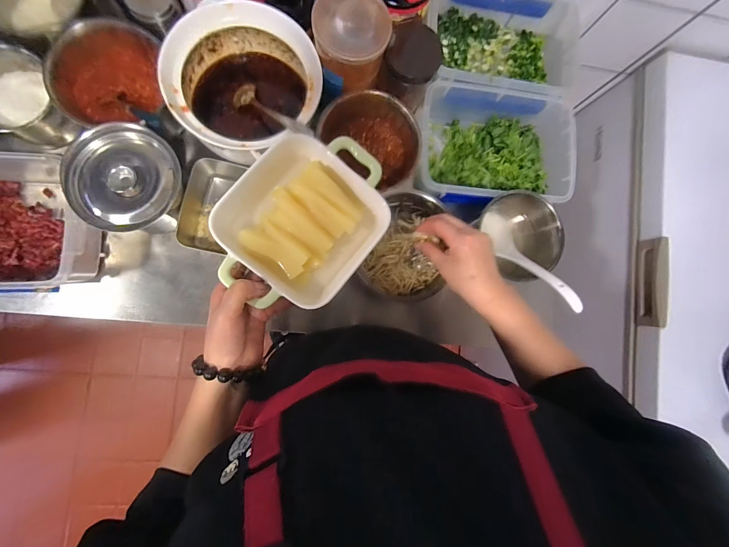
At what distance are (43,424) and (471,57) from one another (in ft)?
5.04

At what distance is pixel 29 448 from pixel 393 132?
139.7 centimetres

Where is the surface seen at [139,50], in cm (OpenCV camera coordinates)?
(-31.0, -30.8, 45.3)

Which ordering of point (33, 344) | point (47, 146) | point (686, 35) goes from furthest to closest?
1. point (33, 344)
2. point (686, 35)
3. point (47, 146)

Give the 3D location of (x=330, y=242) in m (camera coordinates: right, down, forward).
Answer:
(-0.037, -0.033, 0.355)

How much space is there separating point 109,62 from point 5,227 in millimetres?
270

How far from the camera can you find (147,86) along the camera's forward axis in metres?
0.49

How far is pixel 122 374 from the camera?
111.7cm

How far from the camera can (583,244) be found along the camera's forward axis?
0.75 metres

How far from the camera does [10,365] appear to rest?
1.05 meters

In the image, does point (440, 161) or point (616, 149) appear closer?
point (440, 161)

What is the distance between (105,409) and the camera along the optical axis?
3.662ft

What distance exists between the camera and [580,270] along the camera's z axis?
0.74 meters

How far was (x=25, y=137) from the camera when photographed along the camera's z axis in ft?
1.50

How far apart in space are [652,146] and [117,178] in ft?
2.86

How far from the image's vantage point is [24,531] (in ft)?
3.16

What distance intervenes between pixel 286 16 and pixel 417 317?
0.55 meters

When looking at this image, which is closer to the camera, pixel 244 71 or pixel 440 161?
pixel 244 71

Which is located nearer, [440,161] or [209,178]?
[209,178]

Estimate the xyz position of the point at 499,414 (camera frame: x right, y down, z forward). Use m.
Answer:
(0.094, 0.098, 0.229)

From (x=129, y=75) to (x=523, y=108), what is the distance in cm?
62.2

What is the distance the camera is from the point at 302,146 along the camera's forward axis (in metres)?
0.36

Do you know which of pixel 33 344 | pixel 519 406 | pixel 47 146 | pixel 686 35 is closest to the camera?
pixel 519 406
